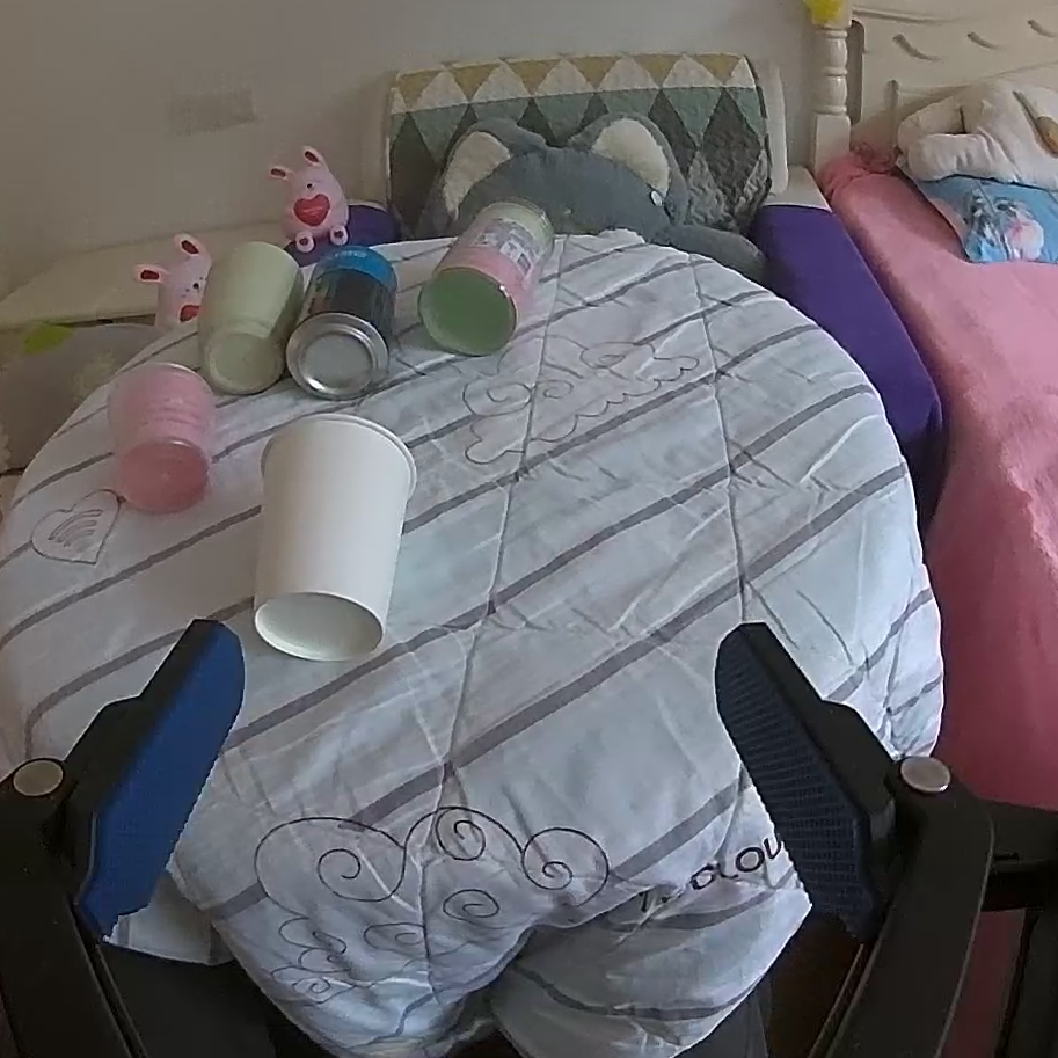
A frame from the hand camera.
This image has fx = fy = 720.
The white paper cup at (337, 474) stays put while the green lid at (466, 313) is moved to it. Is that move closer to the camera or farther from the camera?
closer

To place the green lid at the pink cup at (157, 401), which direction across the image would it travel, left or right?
left

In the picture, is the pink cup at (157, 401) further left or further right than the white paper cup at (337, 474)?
left

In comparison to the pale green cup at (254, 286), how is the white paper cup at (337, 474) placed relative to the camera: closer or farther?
closer

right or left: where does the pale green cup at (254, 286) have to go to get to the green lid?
right

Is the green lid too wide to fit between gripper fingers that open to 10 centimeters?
no

